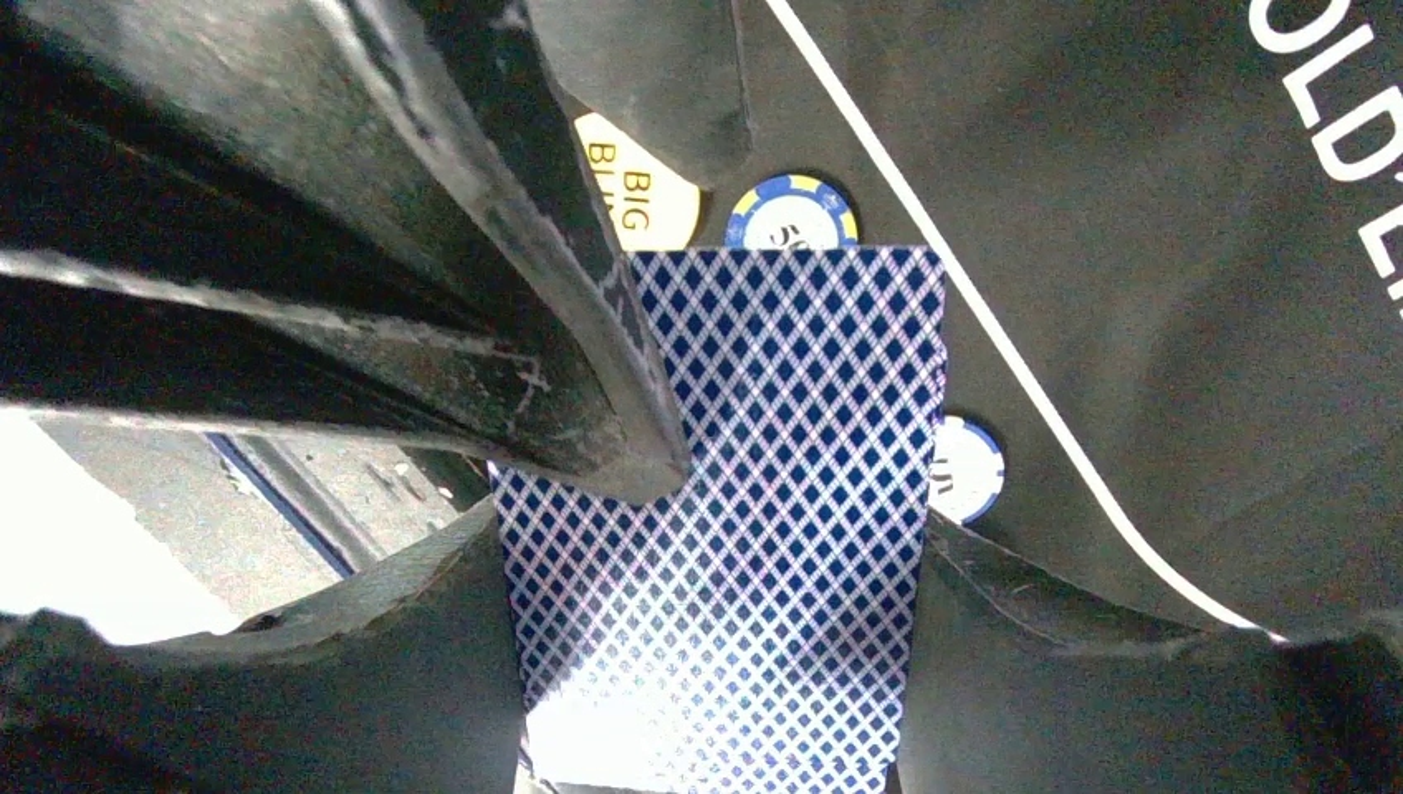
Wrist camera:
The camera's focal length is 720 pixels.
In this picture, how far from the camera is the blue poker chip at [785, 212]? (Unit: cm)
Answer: 21.4 cm
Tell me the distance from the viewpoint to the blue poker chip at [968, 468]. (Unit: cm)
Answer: 23.2 cm
